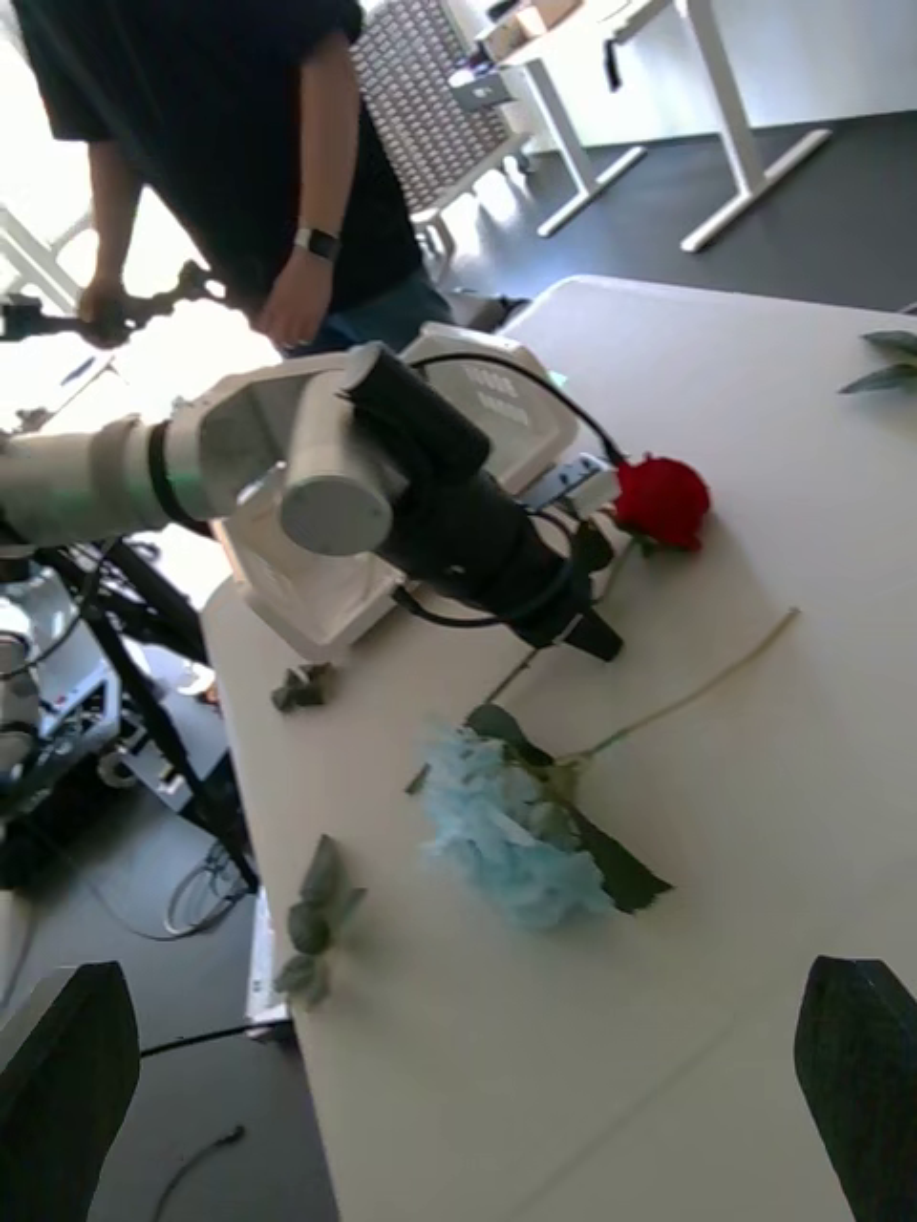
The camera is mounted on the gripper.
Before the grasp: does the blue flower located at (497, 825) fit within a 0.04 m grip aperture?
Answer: nope
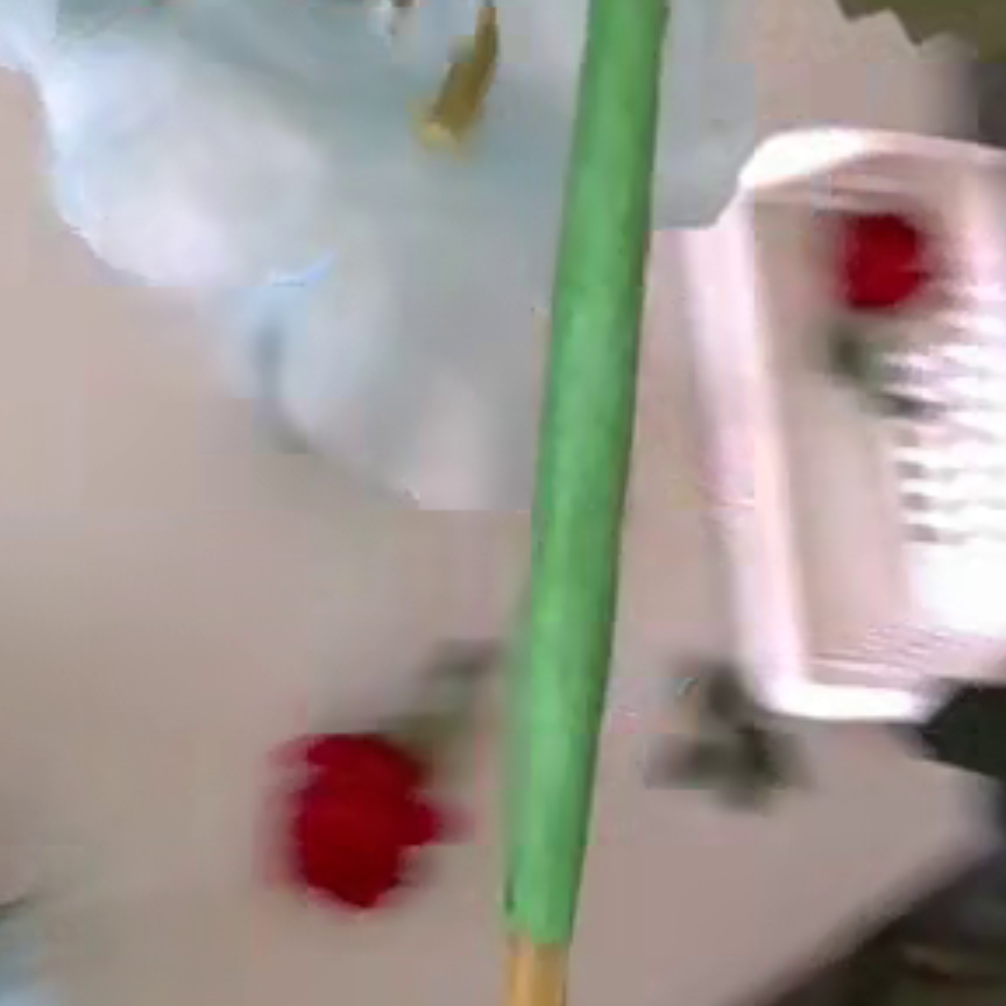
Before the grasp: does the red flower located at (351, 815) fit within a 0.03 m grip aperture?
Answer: nope
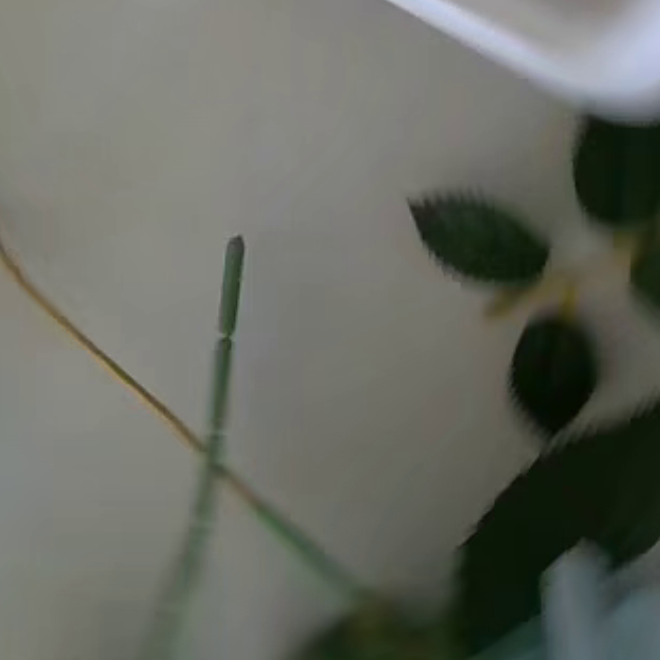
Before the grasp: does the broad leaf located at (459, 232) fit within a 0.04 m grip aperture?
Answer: yep
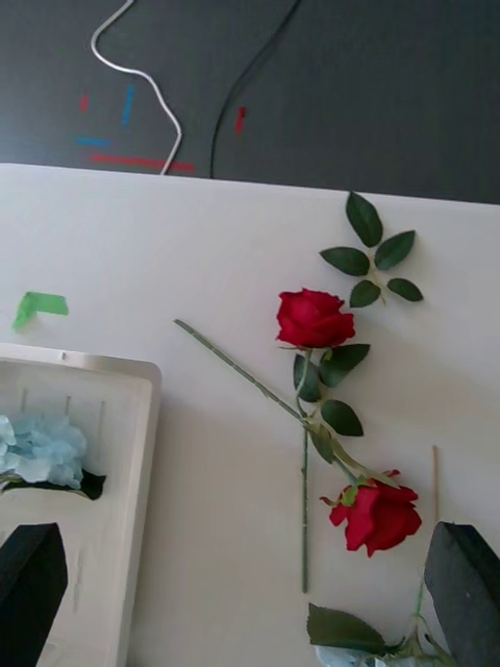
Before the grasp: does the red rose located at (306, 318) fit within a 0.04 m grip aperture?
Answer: nope
